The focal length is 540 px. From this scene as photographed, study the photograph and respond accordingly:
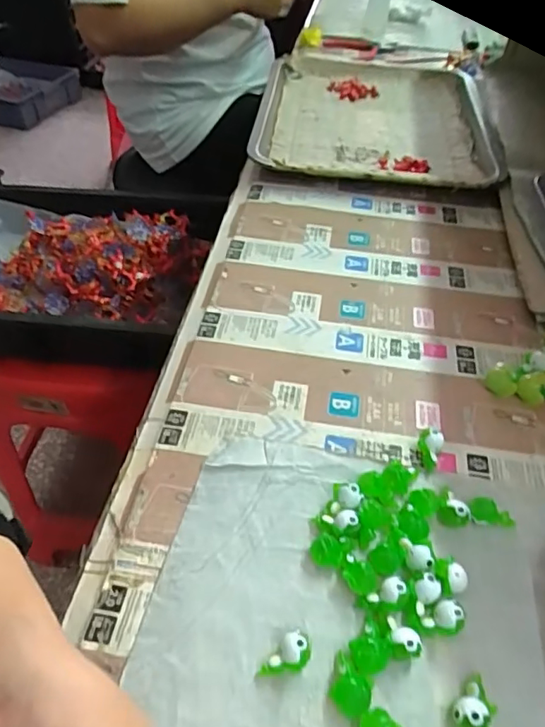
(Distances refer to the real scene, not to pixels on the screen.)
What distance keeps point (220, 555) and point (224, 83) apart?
0.933 meters

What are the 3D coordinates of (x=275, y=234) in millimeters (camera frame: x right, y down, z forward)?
(3, -117, 487)

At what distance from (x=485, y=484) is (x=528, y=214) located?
28.5 cm

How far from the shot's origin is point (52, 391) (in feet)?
2.360

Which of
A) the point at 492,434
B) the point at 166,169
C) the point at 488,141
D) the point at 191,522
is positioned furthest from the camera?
the point at 166,169

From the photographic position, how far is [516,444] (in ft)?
1.120

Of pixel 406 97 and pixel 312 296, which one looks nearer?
pixel 312 296

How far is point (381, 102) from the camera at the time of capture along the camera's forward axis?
68.0 cm

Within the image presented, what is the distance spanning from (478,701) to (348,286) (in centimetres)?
29.6

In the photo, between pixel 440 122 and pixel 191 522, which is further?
pixel 440 122

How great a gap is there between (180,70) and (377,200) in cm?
59.0

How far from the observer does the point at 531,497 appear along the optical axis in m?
0.313

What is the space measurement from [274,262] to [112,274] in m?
0.366

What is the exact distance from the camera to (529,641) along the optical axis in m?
0.260

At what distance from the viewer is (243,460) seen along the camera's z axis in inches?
12.71

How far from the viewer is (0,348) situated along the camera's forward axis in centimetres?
72.4

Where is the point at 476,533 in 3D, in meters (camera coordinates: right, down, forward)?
(0.111, 0.093, 0.294)

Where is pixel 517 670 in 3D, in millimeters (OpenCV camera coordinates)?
(115, 145, 253)

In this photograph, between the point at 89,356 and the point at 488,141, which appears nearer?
the point at 488,141

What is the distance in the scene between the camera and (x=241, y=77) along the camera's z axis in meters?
1.004

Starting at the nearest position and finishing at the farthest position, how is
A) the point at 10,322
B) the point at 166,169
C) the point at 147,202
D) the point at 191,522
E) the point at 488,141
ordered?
the point at 191,522, the point at 488,141, the point at 10,322, the point at 147,202, the point at 166,169

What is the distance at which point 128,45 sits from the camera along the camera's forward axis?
842 mm

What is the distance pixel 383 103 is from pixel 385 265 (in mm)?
328
